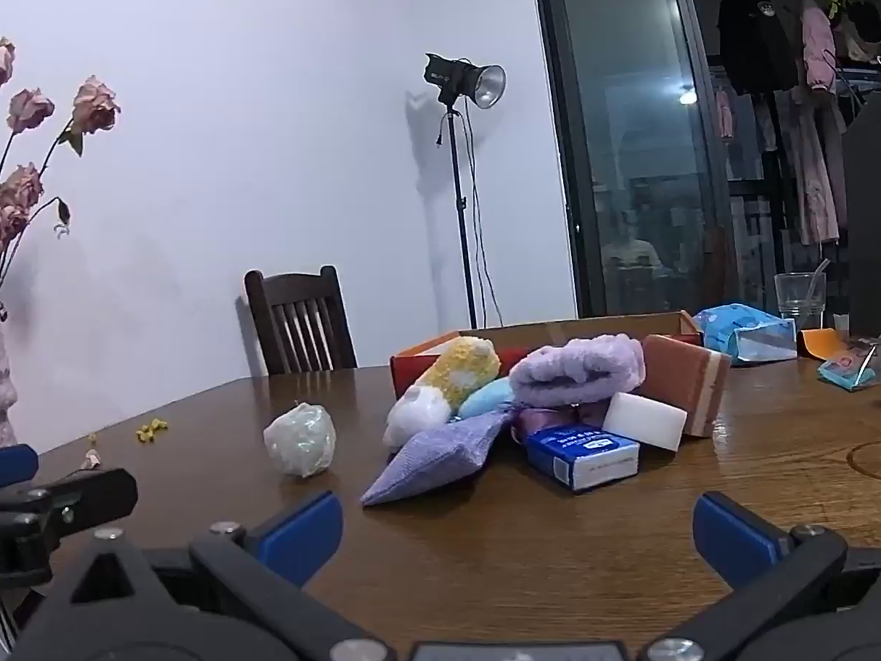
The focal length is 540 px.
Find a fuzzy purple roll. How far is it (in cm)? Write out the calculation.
Position in the image: (584, 370)
Opposite edges: (511, 380), (643, 362)
Size in pixels = √((643 − 511)² + (380 − 362)²) = 133 px
Real size ≈ 10.4 cm
Distance = focal length × real size ÷ size in pixels = 540 × 10.4 ÷ 133 = 42.2 cm
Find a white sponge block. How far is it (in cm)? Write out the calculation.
Position in the image: (641, 419)
Opposite edges: (608, 409), (682, 432)
Size in pixels = √((682 − 608)² + (432 − 409)²) = 77 px
Real size ≈ 5.7 cm
Distance = focal length × real size ÷ size in pixels = 540 × 5.7 ÷ 77 = 40.0 cm
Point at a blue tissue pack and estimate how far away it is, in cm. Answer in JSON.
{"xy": [576, 455], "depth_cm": 34.8}
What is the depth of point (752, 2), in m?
2.174
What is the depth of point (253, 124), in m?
1.134
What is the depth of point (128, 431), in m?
0.680
